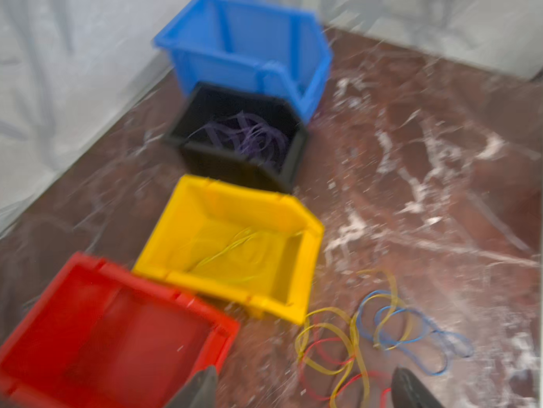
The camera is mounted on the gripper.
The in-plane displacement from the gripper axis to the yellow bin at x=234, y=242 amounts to 9.5cm to the left and 8.9cm down.
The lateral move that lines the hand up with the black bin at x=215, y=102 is 13.4cm to the left.
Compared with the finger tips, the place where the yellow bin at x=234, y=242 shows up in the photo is higher.
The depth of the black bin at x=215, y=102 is 41.0cm.
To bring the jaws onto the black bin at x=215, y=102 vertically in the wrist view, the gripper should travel 7.4cm up.
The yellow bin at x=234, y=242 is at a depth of 36.8cm.
